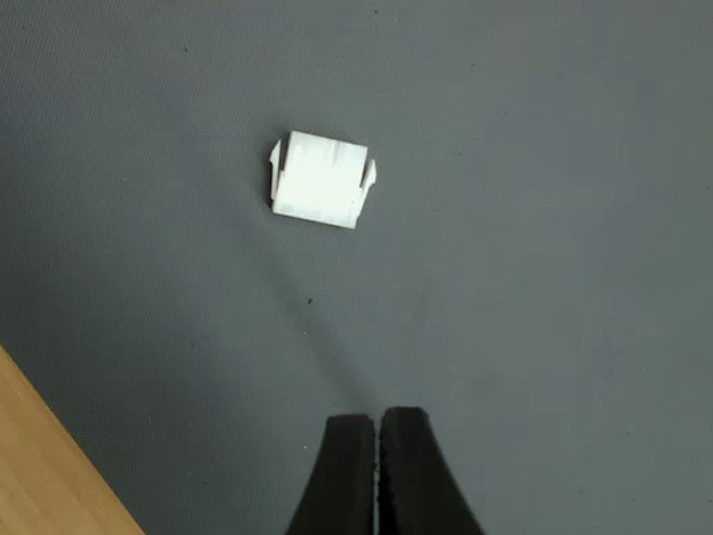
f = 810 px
Looking through the camera, the white terminal at (322, 180) is about 0.232 meters away.
Going straight from the white terminal at (322, 180) to the point at (64, 357) covers 0.093 meters.
The estimated distance from the point at (540, 409) to the point at (12, 137) is 0.180 meters.
The distance from the camera to the point at (64, 357) comes out to 0.240 meters.
